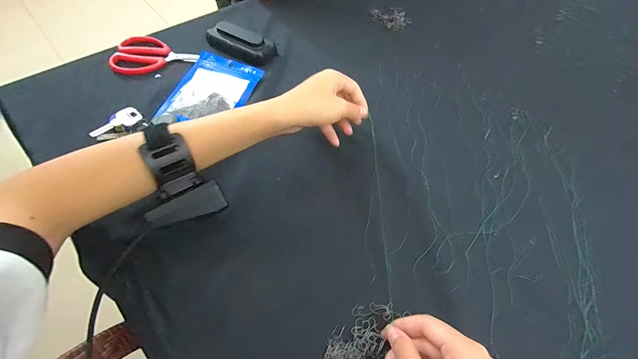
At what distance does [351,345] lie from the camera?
0.808 feet

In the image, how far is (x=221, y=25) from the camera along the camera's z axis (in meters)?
0.451

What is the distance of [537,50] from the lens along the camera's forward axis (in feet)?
1.683

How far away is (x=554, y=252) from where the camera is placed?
0.986ft

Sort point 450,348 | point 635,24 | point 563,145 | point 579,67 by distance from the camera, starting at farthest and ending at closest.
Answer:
point 635,24, point 579,67, point 563,145, point 450,348

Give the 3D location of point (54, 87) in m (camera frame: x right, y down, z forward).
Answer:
(-0.349, -0.122, 0.389)

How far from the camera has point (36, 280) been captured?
0.197m

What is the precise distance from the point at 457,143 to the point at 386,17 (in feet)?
1.002

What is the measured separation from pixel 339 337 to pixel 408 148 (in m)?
0.238

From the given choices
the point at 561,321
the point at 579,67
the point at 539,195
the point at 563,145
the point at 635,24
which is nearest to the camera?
the point at 561,321

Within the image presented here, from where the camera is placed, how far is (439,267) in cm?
28.3

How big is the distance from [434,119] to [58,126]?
49.3 centimetres

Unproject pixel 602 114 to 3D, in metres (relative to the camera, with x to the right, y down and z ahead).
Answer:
(0.426, -0.097, 0.420)

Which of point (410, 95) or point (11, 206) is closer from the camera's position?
point (11, 206)

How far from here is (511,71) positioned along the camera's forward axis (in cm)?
47.3

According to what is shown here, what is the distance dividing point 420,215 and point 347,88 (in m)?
0.166

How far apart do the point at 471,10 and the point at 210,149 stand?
1.981ft

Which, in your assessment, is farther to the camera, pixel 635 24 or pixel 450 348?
pixel 635 24

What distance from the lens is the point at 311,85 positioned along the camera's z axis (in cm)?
29.1

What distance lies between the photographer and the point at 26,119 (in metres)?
0.362

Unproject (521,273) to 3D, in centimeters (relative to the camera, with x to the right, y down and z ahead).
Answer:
(20.8, 9.6, 28.8)

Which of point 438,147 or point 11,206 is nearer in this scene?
point 11,206

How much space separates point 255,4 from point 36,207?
49.0cm
